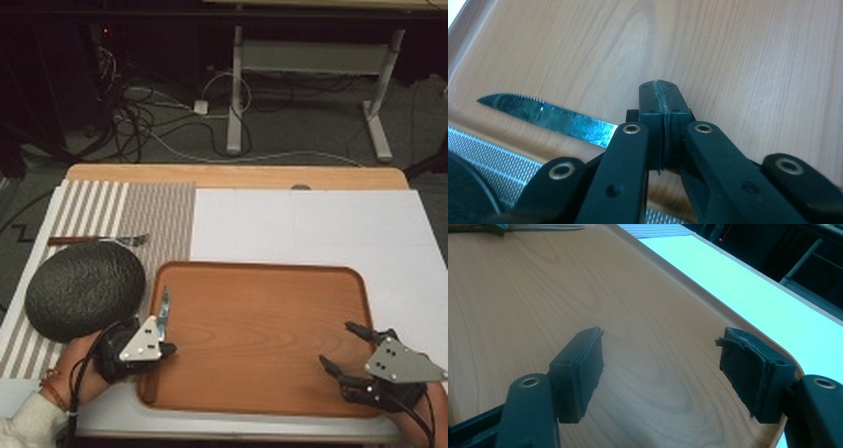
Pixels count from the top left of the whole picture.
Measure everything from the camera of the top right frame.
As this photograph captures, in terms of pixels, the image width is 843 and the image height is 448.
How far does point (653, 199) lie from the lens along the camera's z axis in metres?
0.096

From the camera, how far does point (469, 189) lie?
109 millimetres

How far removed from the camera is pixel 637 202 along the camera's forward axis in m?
0.049

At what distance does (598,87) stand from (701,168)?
81 millimetres

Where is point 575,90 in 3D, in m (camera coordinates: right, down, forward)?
(-0.043, -0.013, 0.125)

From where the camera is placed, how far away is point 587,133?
0.114 metres

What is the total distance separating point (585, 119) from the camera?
4.63 inches

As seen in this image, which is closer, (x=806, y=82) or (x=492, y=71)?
(x=806, y=82)

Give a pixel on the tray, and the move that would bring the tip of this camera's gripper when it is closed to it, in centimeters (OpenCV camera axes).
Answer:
[751, 56], offset (5.3, -2.6, 0.2)

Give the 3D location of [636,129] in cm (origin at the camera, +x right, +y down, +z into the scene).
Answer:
(-0.3, 0.7, 7.8)

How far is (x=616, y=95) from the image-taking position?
0.119 metres

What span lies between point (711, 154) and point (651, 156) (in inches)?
1.22

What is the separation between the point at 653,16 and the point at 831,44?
98 mm

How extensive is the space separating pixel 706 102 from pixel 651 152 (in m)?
0.042

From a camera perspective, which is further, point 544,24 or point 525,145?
point 544,24

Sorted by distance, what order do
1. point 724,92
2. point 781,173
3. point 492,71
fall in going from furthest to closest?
point 492,71 → point 724,92 → point 781,173

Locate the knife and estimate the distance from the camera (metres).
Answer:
(548, 117), 0.123 metres

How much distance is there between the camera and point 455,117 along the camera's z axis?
5.30 inches

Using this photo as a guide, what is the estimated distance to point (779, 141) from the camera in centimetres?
9.5
